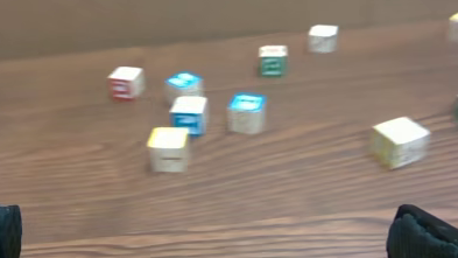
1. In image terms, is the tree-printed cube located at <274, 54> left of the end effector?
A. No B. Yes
A
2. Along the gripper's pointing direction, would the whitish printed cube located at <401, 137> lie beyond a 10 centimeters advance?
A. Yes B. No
A
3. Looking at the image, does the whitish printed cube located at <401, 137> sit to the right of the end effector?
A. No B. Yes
B
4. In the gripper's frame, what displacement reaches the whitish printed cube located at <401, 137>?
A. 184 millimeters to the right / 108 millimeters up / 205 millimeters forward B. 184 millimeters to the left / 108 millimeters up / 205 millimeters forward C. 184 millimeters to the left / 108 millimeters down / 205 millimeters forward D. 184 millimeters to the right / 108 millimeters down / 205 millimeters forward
D
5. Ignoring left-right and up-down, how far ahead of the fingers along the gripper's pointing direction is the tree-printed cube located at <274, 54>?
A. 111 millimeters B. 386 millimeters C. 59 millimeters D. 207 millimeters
B
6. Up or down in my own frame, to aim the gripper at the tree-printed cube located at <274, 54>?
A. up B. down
B
